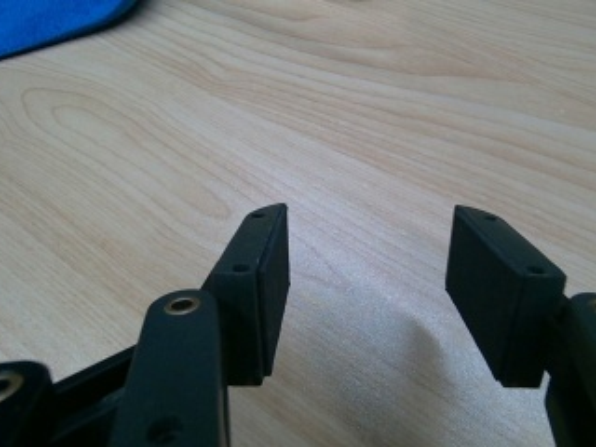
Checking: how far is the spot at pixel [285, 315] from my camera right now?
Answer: 12.4 cm
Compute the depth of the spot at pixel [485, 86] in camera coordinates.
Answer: 18.0 cm
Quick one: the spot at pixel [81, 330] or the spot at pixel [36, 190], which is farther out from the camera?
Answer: the spot at pixel [36, 190]
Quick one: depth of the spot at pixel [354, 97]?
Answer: 18.1 cm
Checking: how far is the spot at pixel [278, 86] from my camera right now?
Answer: 18.8 cm
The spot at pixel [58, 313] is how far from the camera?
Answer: 12.9 cm
